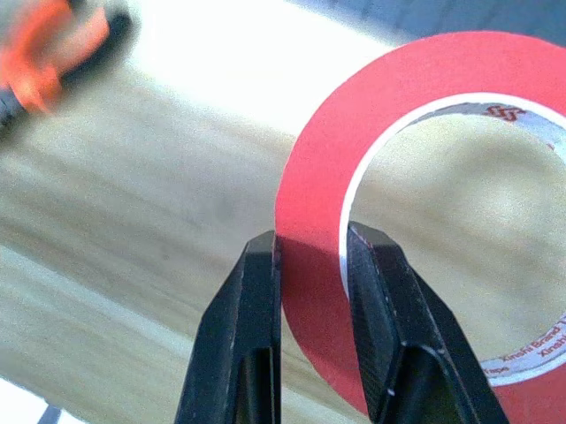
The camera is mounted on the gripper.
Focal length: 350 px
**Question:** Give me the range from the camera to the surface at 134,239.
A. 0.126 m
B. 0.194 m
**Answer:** B.

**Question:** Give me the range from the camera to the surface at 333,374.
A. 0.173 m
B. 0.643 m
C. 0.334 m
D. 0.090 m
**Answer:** D.

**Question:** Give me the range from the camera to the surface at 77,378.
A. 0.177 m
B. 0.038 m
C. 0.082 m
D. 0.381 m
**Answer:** A.

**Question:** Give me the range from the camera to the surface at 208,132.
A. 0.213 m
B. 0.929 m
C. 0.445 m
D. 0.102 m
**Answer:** A.

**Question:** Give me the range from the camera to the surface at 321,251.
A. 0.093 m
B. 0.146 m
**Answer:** A.

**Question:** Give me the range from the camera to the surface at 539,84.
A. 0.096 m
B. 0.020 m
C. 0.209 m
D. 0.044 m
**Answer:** A.

